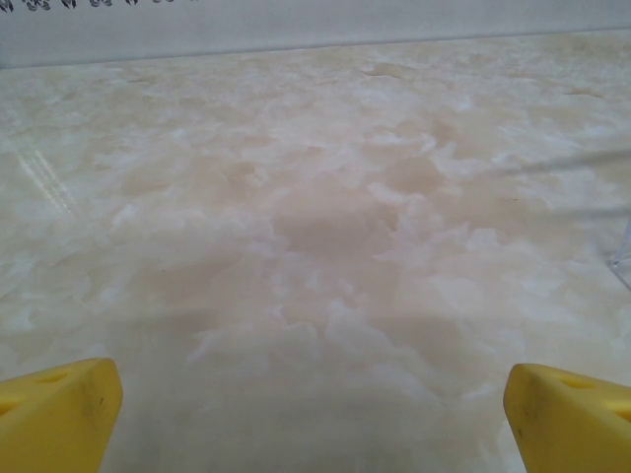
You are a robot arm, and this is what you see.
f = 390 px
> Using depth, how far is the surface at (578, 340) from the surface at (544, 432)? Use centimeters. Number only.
11.3
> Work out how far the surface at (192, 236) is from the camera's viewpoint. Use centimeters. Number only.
21.8
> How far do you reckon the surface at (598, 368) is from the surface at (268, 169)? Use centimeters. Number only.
20.2
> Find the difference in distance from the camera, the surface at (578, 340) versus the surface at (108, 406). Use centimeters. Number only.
7.8
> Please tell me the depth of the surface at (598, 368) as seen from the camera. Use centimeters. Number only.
16.0
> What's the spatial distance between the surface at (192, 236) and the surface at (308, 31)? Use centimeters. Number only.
28.4
